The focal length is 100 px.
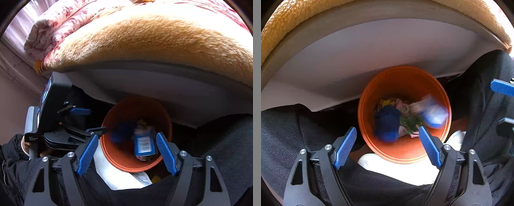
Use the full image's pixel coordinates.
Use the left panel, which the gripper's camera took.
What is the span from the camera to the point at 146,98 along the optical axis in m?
0.302

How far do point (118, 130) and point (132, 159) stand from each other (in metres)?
0.130

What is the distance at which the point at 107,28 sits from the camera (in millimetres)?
104

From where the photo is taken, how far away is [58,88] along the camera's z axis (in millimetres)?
97

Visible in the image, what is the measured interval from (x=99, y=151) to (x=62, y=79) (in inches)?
11.30

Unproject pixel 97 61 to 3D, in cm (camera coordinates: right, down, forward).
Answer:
(-5.2, -8.5, 14.9)

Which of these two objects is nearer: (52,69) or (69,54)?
(69,54)

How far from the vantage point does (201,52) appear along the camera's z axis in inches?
2.42

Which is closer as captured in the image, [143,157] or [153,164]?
[153,164]

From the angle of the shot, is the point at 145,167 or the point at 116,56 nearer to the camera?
the point at 116,56

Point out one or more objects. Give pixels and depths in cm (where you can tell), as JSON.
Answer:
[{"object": "folded floral quilt", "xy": [52, 26]}, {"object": "tan plush blanket", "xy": [150, 39], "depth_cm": 8.4}, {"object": "blue carton", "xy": [144, 146]}, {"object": "bin", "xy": [120, 159], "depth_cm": 30.7}]

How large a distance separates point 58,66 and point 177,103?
1.253 ft

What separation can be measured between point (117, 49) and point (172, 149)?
135 mm

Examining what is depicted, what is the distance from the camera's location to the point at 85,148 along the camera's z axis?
0.269 feet

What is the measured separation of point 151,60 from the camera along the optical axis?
0.108 metres

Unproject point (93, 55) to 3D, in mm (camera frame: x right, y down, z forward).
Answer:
(-59, -93, 140)

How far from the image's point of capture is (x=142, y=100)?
12.73 inches

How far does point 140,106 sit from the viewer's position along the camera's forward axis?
1.175 ft
